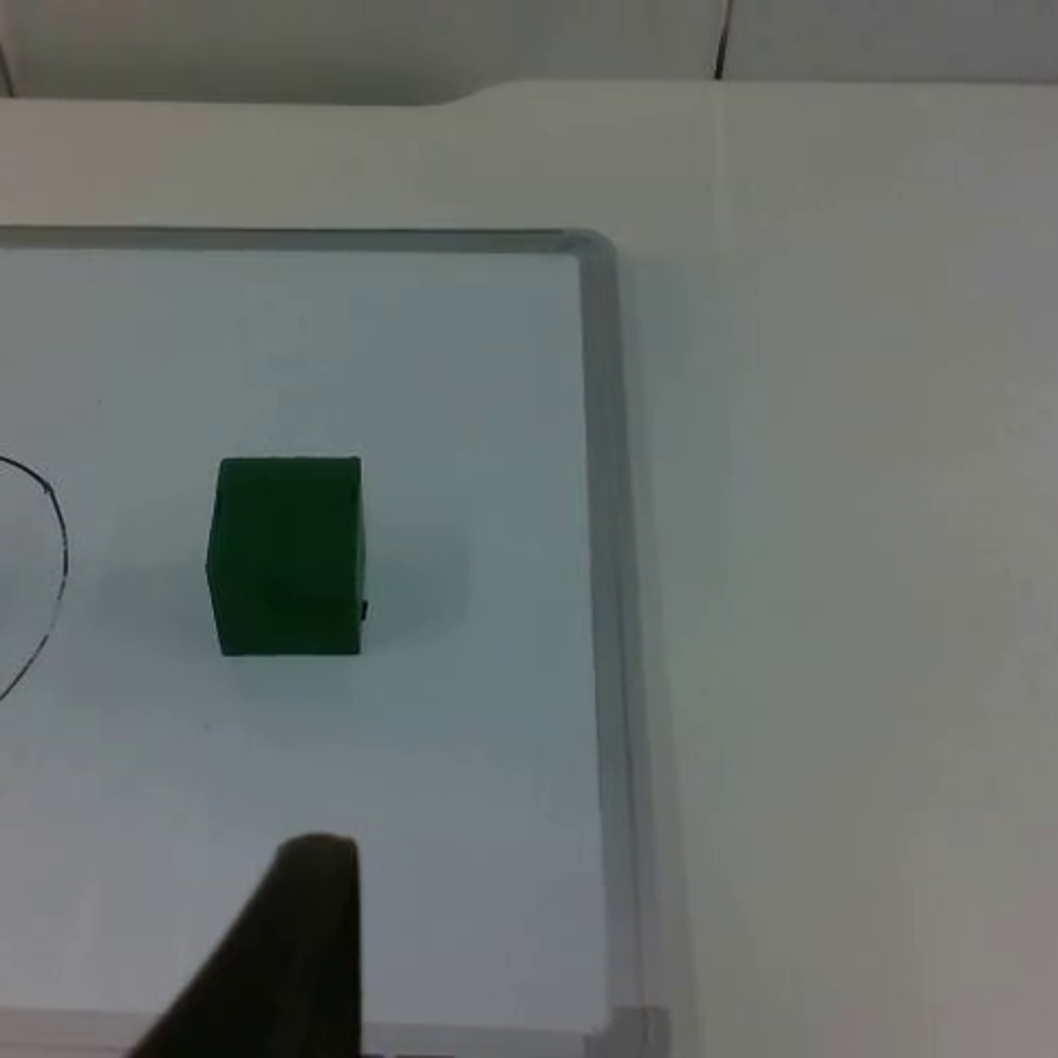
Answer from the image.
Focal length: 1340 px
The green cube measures 5.1cm across.
